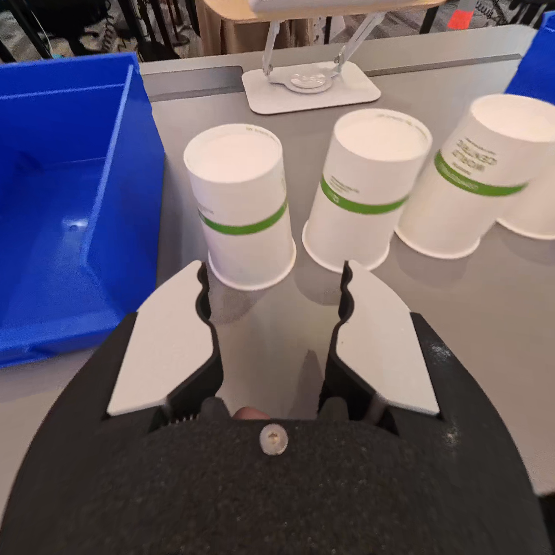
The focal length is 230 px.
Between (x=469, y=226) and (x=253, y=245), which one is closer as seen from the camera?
(x=253, y=245)

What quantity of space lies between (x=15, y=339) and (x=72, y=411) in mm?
148

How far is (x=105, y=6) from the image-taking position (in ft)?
5.183

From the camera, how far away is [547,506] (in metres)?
0.152

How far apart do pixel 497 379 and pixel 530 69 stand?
41.6 centimetres

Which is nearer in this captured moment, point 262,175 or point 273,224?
point 262,175

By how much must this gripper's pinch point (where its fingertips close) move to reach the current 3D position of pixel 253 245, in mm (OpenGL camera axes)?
(-17, 15, -33)

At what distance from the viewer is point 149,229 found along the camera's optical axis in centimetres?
22.1

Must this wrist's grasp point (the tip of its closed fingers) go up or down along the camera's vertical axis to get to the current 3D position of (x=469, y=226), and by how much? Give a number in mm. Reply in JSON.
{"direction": "up", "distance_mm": 35}

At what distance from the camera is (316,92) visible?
0.400 m

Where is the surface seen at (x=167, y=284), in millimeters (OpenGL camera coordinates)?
(-49, -3, -103)

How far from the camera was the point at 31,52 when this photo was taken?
8.225 ft

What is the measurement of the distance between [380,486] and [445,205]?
22.3cm

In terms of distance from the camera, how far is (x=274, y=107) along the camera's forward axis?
382 mm

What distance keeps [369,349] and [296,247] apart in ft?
0.589

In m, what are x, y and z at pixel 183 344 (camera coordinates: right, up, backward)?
(-0.030, -0.022, -0.075)

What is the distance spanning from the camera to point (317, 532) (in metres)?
0.038

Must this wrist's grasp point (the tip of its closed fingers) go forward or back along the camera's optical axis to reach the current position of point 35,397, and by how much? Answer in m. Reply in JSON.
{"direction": "forward", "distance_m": 0.034}

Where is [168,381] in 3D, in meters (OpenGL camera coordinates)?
(-0.030, -0.029, -0.064)

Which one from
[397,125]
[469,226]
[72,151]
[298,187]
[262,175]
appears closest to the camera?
[262,175]

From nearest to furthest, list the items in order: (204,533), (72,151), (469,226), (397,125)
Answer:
(204,533) → (397,125) → (469,226) → (72,151)

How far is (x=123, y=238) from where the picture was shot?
0.163 meters

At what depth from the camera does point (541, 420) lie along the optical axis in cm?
16.4

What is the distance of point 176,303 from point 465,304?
0.783ft

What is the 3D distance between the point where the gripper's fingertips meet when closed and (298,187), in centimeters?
18.1

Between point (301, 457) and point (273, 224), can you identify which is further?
point (273, 224)

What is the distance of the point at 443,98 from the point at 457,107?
0.033 meters
